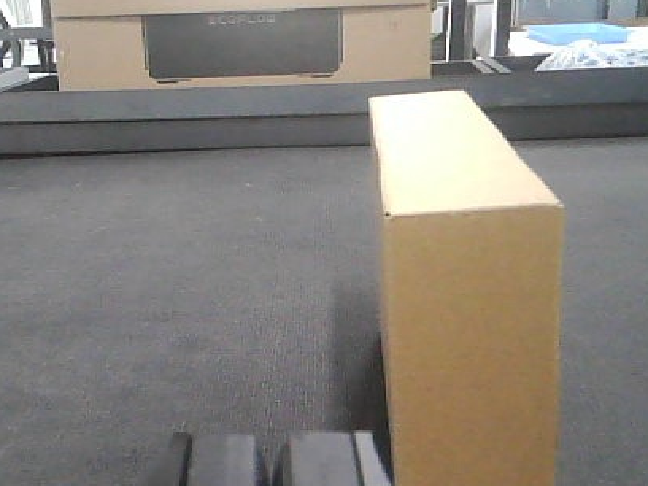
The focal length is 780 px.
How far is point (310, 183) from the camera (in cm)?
82.0
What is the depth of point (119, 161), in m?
0.981
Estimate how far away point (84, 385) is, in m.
0.449
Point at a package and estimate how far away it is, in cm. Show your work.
Location: (470, 223)
Endpoints: (383, 347), (558, 338)
Apparent size = sqrt((558 - 383)^2 + (347 - 338)^2) = 175 px
Actual size ≈ 5.4 cm
Distance from the camera = focal length * actual size / apparent size = 780 * 5.4 / 175 = 24.1 cm
